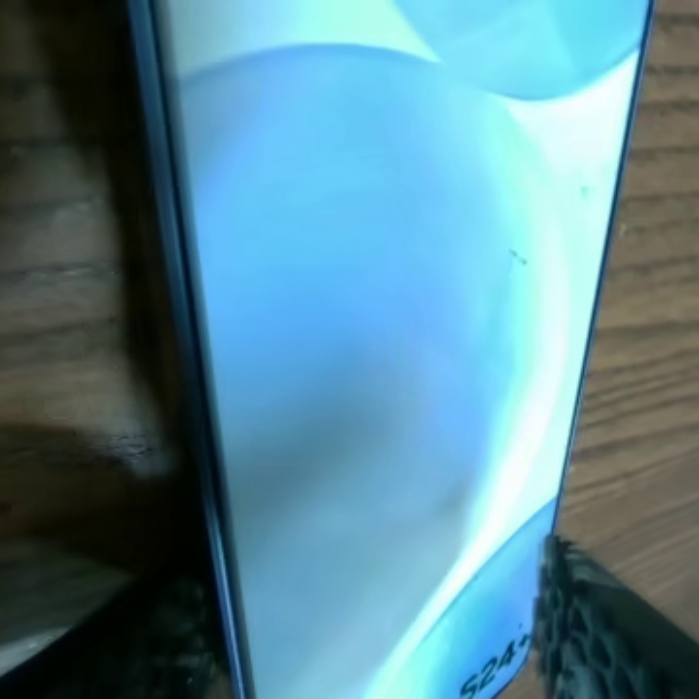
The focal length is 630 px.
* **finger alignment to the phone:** right 0.2 cm; up 6.3 cm
